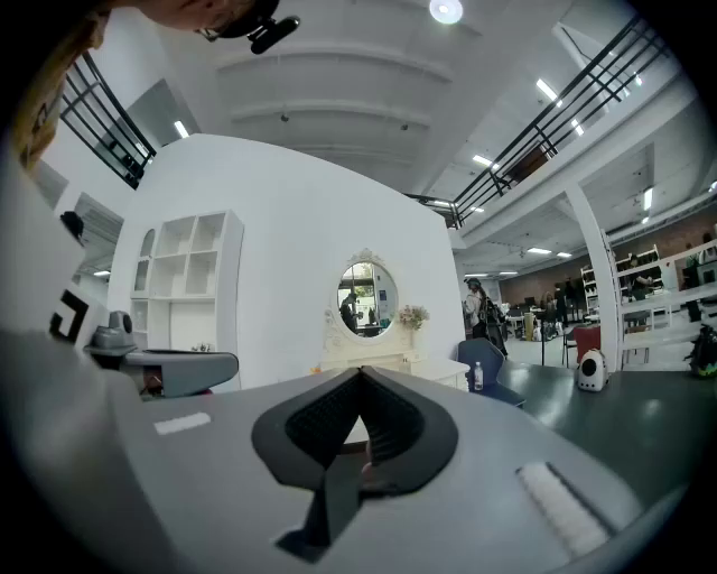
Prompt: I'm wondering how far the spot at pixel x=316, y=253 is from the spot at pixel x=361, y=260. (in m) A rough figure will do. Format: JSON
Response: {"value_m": 0.3}

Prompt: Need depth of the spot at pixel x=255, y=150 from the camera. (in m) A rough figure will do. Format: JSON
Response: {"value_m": 1.3}

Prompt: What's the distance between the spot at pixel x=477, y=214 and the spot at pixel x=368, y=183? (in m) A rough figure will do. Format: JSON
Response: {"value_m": 2.6}

